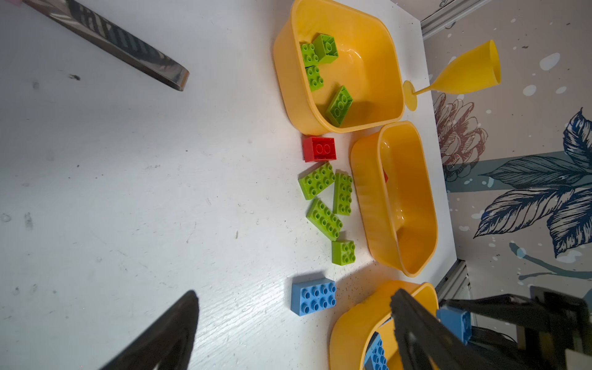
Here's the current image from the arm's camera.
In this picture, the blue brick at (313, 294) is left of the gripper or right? Right
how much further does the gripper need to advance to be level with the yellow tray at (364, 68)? About 40.2 cm
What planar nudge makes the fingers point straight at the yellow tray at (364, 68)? Right 14.6 cm, up 8.7 cm
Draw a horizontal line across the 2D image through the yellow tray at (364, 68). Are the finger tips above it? No
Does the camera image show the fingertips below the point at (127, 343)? No
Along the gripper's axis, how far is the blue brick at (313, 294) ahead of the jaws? About 12.0 cm
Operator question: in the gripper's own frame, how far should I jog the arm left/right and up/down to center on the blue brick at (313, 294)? Right 2.7 cm, down 16.1 cm
